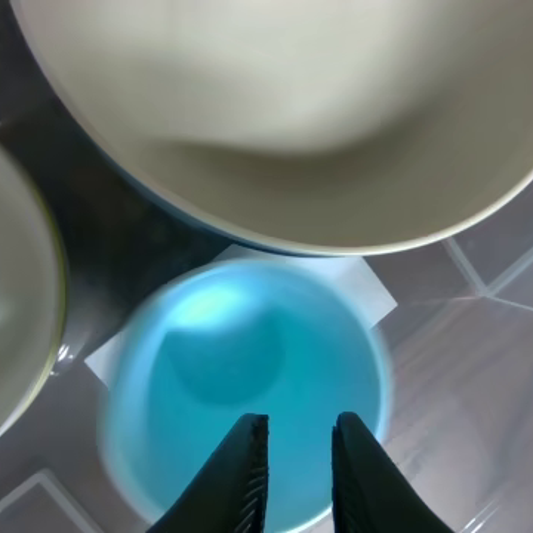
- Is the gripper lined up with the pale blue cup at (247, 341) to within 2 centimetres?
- No.
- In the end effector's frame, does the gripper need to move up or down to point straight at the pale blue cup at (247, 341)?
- Shift down.
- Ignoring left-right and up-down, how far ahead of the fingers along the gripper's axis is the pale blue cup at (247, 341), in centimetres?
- 10 centimetres in the pointing direction.
